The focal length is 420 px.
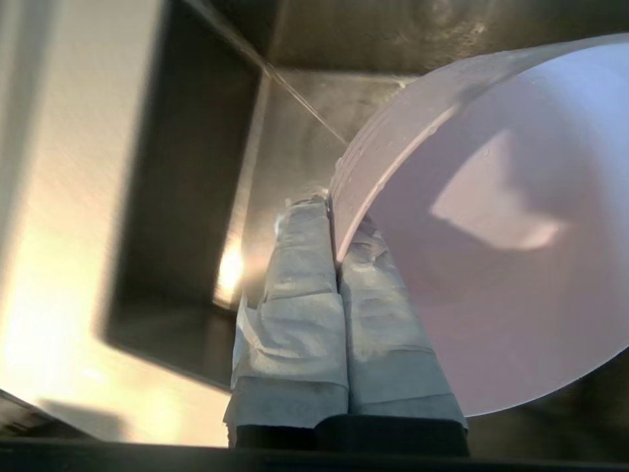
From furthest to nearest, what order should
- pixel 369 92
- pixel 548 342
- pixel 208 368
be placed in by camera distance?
1. pixel 369 92
2. pixel 208 368
3. pixel 548 342

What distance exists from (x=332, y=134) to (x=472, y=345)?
18.30 inches

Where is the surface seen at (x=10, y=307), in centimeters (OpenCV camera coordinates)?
(-37.7, 8.8, 49.9)

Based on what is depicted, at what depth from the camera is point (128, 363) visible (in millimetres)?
429

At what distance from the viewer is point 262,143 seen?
2.085 ft

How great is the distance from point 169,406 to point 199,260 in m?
0.224

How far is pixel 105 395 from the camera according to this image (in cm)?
43.5

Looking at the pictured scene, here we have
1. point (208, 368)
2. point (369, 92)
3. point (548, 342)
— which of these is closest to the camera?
point (548, 342)

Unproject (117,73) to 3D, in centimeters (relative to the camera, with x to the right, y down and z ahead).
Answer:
(-22.4, -18.5, 46.9)

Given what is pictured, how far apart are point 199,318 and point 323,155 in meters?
0.290

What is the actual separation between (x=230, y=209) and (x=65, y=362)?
0.295 metres

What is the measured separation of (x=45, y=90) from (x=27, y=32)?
6.5 centimetres

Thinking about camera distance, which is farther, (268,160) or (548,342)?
(268,160)

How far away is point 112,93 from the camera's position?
0.469 meters

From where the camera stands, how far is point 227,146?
0.598m

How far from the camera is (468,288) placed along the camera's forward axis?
0.201m

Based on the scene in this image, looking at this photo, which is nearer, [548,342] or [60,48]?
[548,342]

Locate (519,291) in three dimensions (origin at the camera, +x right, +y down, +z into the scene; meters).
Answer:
(0.092, 0.025, 0.196)

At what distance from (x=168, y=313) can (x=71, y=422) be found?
0.528 feet

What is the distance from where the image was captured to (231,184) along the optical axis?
62.4 cm

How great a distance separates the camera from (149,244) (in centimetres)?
49.8

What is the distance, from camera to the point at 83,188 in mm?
473

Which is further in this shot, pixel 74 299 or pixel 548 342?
pixel 74 299
